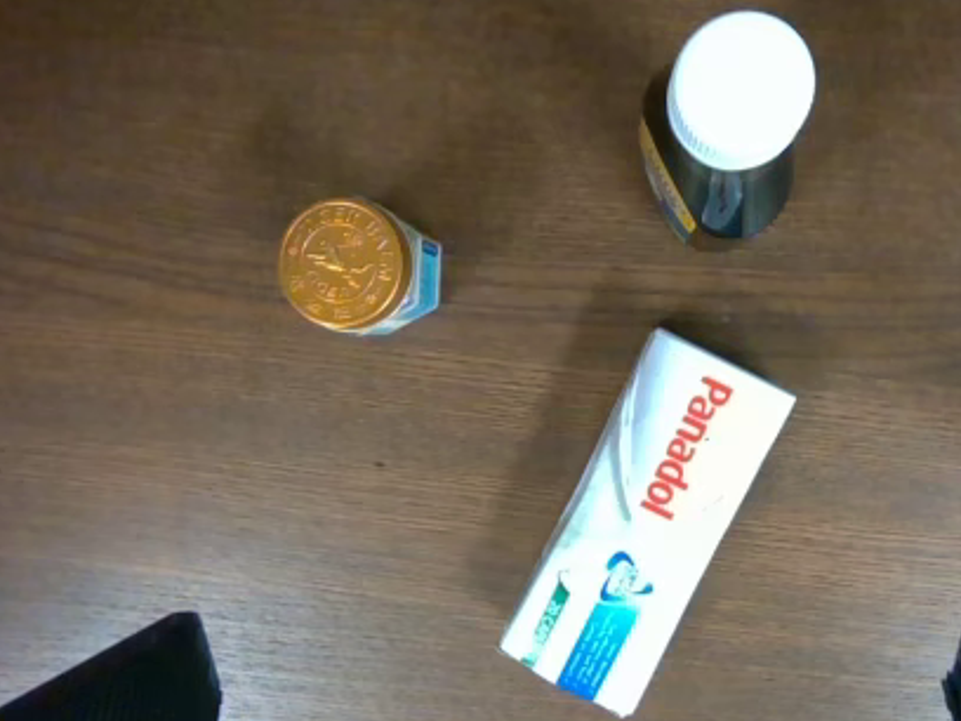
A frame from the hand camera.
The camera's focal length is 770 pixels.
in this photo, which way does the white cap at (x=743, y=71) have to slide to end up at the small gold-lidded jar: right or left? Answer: Left.
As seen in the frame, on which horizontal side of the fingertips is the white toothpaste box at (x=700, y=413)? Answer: Right.
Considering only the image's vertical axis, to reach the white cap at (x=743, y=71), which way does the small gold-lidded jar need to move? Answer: Up.
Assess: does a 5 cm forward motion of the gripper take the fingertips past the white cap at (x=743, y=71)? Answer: No.
